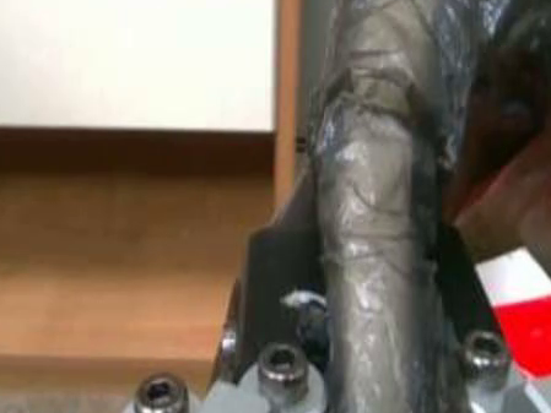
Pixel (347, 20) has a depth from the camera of 12.7 cm.
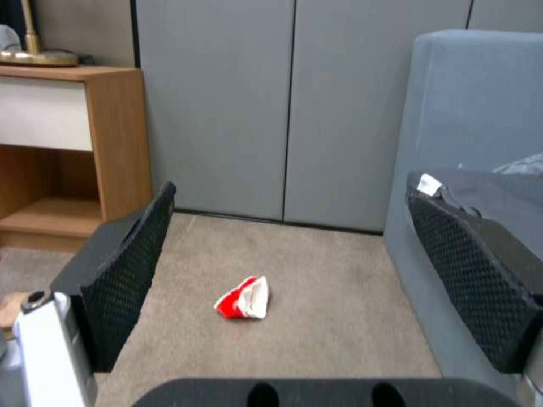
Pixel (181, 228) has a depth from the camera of 103.3 cm.
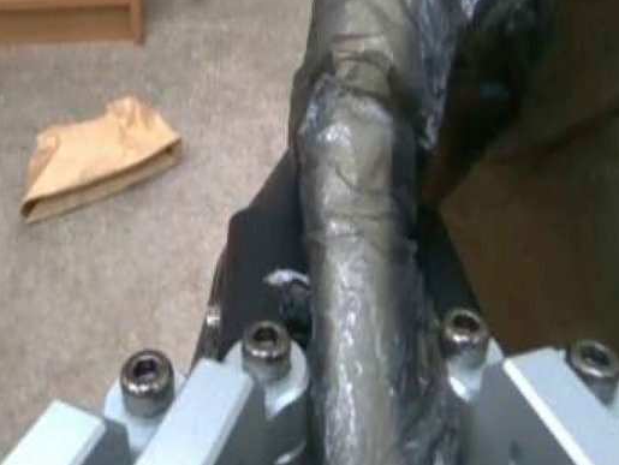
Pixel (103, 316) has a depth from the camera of 61.8 cm.
